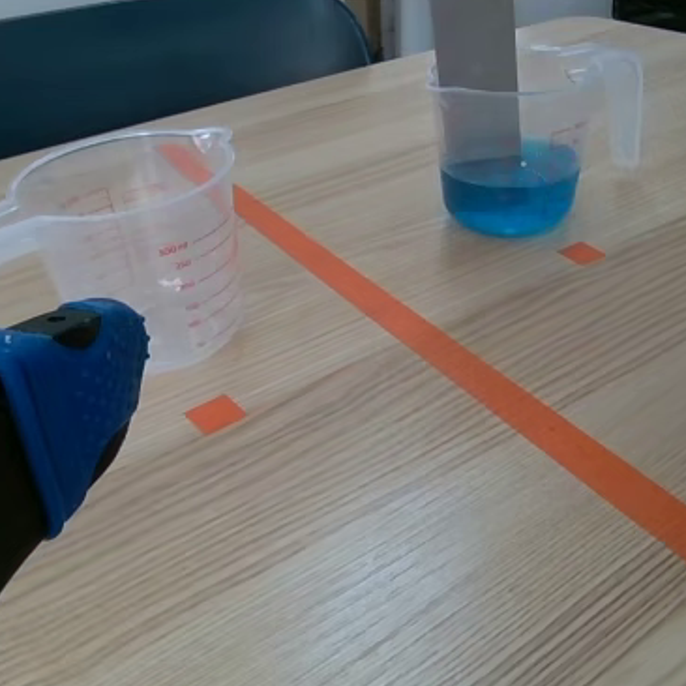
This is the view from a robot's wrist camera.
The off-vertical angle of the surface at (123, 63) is 30 degrees.
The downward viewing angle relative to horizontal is 35 degrees.
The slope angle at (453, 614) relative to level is 0 degrees.
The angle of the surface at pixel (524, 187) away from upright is 4 degrees.
